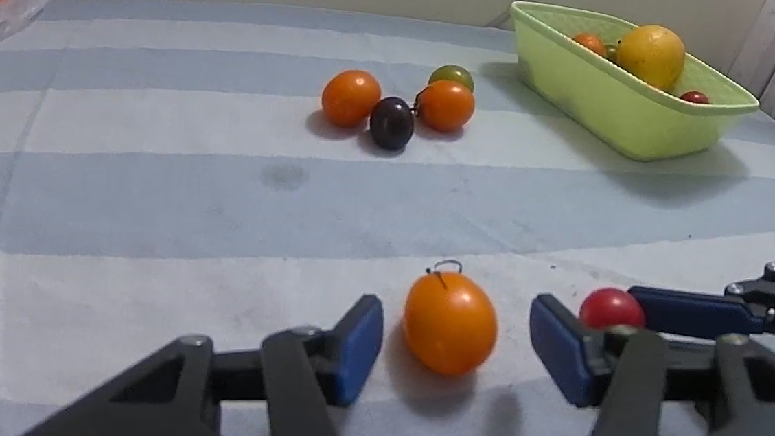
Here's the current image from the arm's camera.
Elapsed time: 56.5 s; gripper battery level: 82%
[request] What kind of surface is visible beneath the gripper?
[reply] The surface is covered with a cloth that has pale blue and white stripes.
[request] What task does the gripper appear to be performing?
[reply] Picking up a small orange fruit-like object
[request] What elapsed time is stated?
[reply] 56.5 s
[request] I need the width of the orange tomato @ 451,324. Give it in cm.
[reply] 3.0 cm
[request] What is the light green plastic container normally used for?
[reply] Holding or storing small items
